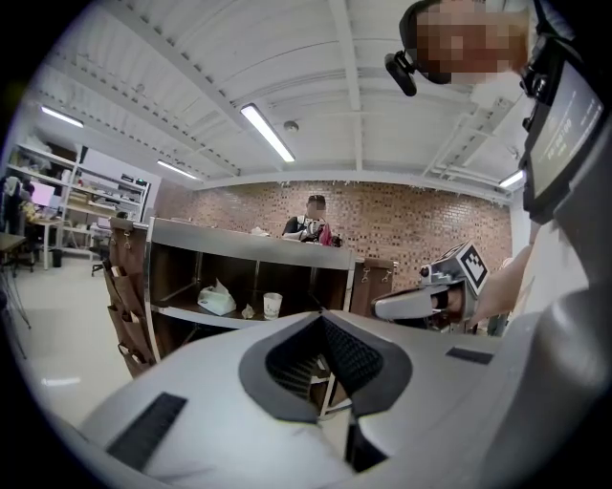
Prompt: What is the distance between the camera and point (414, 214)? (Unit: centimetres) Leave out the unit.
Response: 216

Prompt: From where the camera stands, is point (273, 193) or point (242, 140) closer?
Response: point (242, 140)

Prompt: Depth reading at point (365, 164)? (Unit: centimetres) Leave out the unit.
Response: 243

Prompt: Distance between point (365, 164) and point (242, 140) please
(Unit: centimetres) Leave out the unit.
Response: 231

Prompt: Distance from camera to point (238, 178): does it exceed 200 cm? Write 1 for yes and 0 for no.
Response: 1

